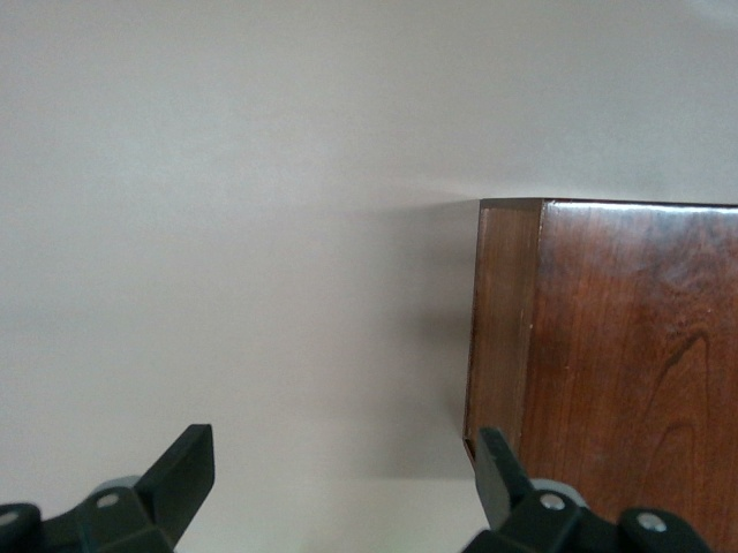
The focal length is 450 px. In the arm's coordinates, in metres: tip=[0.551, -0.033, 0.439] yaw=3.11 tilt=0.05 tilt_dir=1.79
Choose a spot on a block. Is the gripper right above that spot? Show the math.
Block: pixel (603, 354)
Where the gripper would land: (361, 282)
Offset right in the image ≈ 0.224 m
Offset up in the image ≈ -0.041 m
Image right, in the arm's axes = (cos(yaw), sin(yaw)) = (cos(3.11), sin(3.11)) = (-1.000, 0.032)
Image up, in the arm's axes = (-sin(yaw), cos(yaw)) = (-0.032, -1.000)
Move = offset right * image right + offset up * image up = 0.224 * (-1.000, 0.032) + (-0.041) * (-0.032, -1.000) = (-0.223, 0.048) m
Target = tip + move = (0.551, -0.033) + (-0.223, 0.048) = (0.328, 0.015) m
Distance to move = sqrt((-0.223)^2 + 0.048^2) = 0.228 m
Lined up (within 0.02 m)? 0.228 >= 0.02, so no
